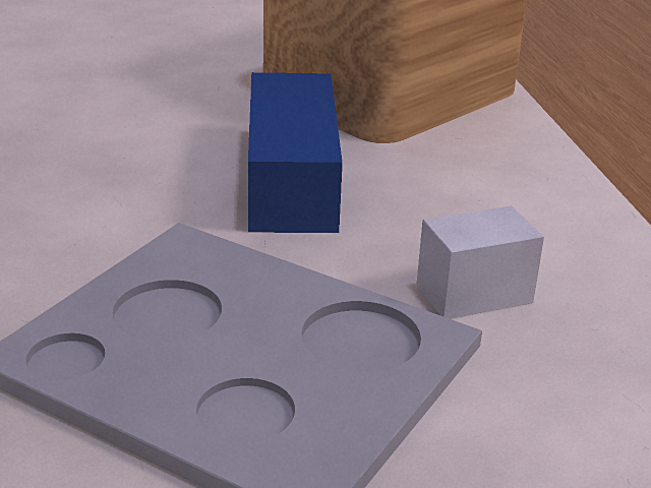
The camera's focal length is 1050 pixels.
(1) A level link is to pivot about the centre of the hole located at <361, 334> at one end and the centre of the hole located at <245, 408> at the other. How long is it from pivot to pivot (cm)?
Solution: 6.4
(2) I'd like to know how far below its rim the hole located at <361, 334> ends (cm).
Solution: 0.5
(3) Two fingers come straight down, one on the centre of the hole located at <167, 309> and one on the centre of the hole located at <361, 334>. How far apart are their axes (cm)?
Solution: 8.0
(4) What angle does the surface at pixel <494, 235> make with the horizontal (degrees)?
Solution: 0
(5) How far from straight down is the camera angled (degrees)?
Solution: 59
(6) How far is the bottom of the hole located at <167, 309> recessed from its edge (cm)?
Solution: 0.4
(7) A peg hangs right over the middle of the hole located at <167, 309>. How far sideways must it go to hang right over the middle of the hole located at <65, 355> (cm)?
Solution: 4.8
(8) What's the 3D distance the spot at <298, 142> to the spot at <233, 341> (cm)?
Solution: 12.6
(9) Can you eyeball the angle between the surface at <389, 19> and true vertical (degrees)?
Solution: 0
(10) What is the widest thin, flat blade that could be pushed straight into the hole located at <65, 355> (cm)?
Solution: 3.0
